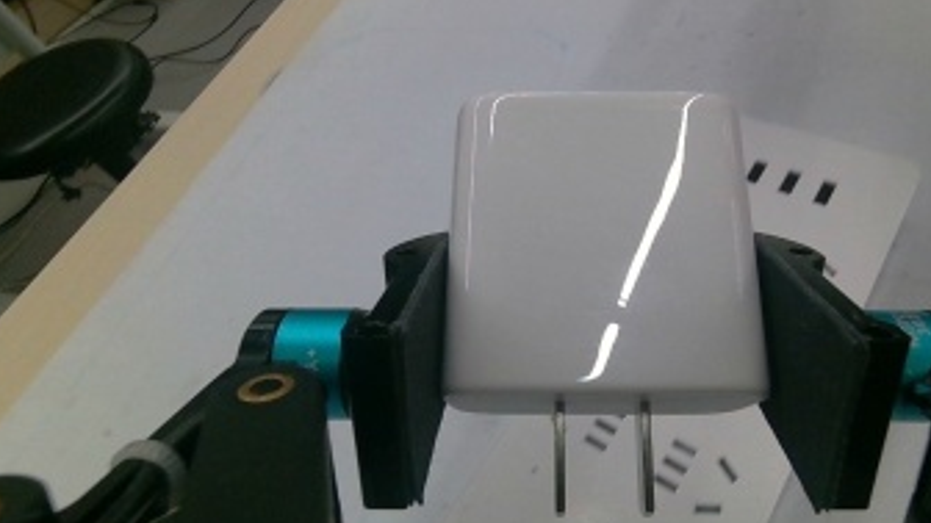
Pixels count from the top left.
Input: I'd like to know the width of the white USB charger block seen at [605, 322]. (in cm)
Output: 4.9 cm.
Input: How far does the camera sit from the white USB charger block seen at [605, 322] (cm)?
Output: 9.4 cm.
